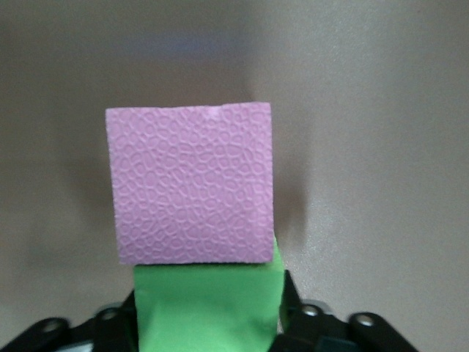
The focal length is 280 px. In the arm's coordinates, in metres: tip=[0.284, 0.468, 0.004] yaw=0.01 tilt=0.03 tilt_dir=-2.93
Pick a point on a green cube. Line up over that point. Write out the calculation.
Green cube: at (209, 301)
Where the gripper would land: (217, 280)
Offset right in the image ≈ 0.002 m
Offset up in the image ≈ 0.019 m (measured parallel to the ground, though from here the point appears below the landing spot)
Image right, in the arm's axes = (cos(yaw), sin(yaw)) = (cos(0.01), sin(0.01)) = (1.000, 0.010)
Image up, in the arm's axes = (-sin(yaw), cos(yaw)) = (-0.010, 1.000)
Move = offset right × image right + offset up × image up = 0.002 × (1.000, 0.010) + 0.019 × (-0.010, 1.000) = (0.002, 0.019) m
Target = tip + move = (0.284, 0.468) + (0.002, 0.019) = (0.286, 0.487) m
Length of the move = √(0.002² + 0.019²) = 0.019 m
Lined up already (within 0.02 m)? 0.019 < 0.02, so yes
